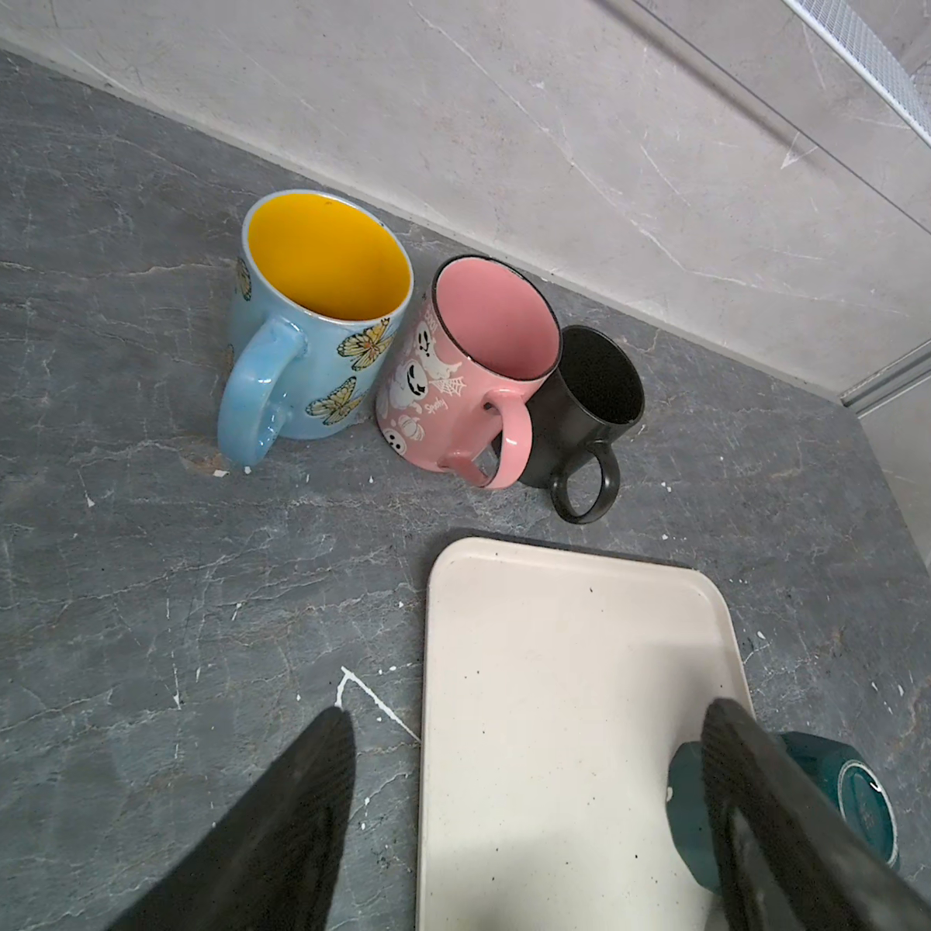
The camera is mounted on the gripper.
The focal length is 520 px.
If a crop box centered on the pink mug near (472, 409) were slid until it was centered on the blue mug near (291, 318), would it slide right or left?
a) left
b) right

a) left

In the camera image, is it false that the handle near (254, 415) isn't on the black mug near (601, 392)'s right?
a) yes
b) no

b) no

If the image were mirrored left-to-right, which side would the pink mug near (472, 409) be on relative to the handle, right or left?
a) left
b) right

a) left

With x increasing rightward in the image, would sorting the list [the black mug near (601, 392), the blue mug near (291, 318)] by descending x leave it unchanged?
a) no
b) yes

b) yes

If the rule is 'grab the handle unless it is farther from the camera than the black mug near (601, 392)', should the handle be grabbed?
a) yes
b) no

a) yes

